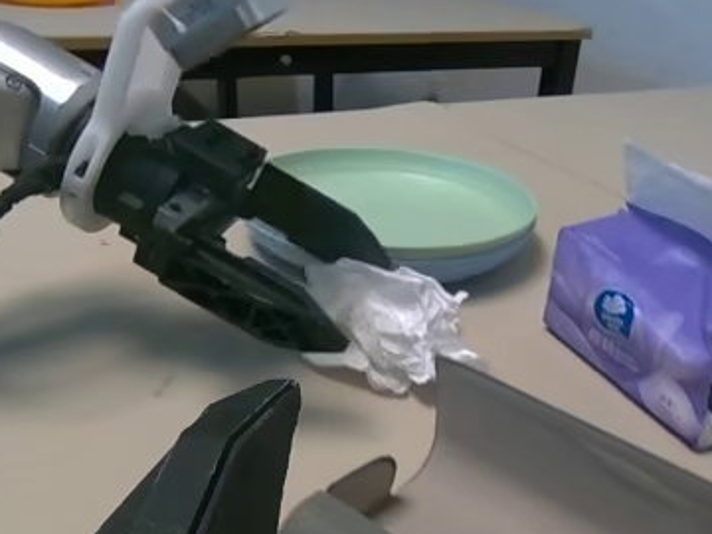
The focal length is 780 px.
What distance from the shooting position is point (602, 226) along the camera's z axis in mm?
389

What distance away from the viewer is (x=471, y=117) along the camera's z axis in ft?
2.738

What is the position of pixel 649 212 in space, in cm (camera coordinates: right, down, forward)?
(14.6, -2.7, 37.9)

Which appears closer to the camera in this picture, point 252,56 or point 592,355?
point 592,355

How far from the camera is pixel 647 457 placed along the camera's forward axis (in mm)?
233

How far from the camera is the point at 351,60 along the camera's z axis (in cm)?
133.8

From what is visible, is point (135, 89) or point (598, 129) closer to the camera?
point (135, 89)

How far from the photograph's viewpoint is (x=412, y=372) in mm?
342

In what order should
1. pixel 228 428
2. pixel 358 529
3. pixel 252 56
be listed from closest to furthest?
pixel 228 428
pixel 358 529
pixel 252 56

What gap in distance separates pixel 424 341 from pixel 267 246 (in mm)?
99

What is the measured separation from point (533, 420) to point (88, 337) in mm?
226

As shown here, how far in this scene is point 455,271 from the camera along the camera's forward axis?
436 millimetres

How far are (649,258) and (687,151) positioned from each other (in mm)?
460

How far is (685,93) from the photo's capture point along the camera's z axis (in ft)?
3.404

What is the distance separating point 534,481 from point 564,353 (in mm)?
134

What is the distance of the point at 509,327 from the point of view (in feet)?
1.356

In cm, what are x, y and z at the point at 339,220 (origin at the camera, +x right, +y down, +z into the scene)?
(-0.7, -2.1, 36.8)

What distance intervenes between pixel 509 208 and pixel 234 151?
0.230m

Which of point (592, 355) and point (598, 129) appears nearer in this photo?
point (592, 355)

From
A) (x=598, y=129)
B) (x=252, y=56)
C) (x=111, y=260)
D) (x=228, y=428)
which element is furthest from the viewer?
(x=252, y=56)

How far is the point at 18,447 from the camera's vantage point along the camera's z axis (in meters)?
0.304

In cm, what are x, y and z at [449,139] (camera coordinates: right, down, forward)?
(9.0, -12.0, 74.3)

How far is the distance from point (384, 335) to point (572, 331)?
0.104 metres
